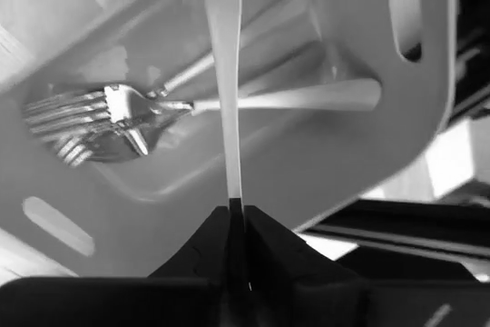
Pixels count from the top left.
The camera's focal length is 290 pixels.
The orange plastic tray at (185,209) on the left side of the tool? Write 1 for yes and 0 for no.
1

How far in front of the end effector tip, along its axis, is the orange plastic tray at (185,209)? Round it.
~10 cm

